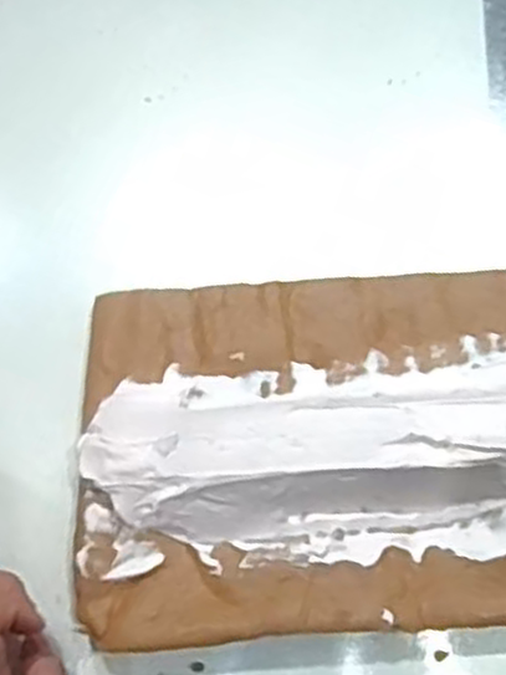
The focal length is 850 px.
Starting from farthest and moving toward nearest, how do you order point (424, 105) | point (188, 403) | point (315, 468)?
point (424, 105)
point (188, 403)
point (315, 468)

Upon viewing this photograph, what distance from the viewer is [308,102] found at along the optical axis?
57.6cm

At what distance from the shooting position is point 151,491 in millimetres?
454

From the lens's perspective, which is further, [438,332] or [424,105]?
[424,105]

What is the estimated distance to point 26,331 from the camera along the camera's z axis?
55.6 cm

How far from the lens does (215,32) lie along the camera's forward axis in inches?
23.15

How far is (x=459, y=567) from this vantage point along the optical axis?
45.1 cm

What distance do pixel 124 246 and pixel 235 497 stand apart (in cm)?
20.4

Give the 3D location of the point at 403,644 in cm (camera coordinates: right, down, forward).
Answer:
(8.2, 16.6, 46.6)

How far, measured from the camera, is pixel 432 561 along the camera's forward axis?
17.84 inches

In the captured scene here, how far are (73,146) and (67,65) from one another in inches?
2.43

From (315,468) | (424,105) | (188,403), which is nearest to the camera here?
(315,468)

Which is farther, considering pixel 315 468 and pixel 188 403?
pixel 188 403

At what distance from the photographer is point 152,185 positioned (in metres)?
0.58

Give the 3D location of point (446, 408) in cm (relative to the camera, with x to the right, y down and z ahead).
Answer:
(10.3, 3.7, 44.5)

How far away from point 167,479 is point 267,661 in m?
0.12

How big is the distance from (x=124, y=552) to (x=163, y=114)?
0.947 ft

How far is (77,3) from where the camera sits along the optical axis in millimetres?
602

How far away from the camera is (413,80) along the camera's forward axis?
0.56m

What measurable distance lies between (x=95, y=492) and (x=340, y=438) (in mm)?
137

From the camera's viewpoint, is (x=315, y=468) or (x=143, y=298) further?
(x=143, y=298)

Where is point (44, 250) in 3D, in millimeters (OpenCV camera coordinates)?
(-136, -58, 565)

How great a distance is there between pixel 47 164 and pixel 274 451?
0.858 ft
